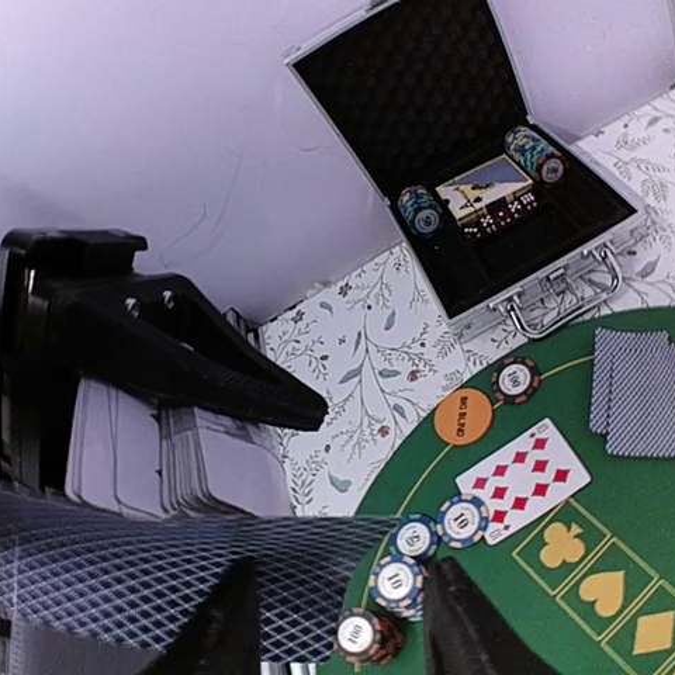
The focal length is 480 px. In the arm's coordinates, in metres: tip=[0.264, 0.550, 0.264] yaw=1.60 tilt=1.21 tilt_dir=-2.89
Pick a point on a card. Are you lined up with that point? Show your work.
Card: at (535, 471)
Where the gripper would land, going straight down: (346, 581)
Offset right in the picture ≈ 0.021 m
Offset up in the picture ≈ 0.107 m
Picture right, in the arm's axes = (cos(yaw), sin(yaw)) = (cos(1.60), sin(1.60)) = (-0.029, 1.000)
Picture up, in the arm's axes = (-sin(yaw), cos(yaw)) = (-1.000, -0.029)
Move = offset right × picture right + offset up × picture up = 0.021 × (-0.029, 1.000) + 0.107 × (-1.000, -0.029) = (-0.108, 0.018) m
Goal = tip + move = (0.264, 0.550) + (-0.108, 0.018) = (0.156, 0.568) m
Length of the move = √((-0.108)² + 0.018²) = 0.109 m
Lined up (within 0.02 m)? 0.109 ≥ 0.02, so no
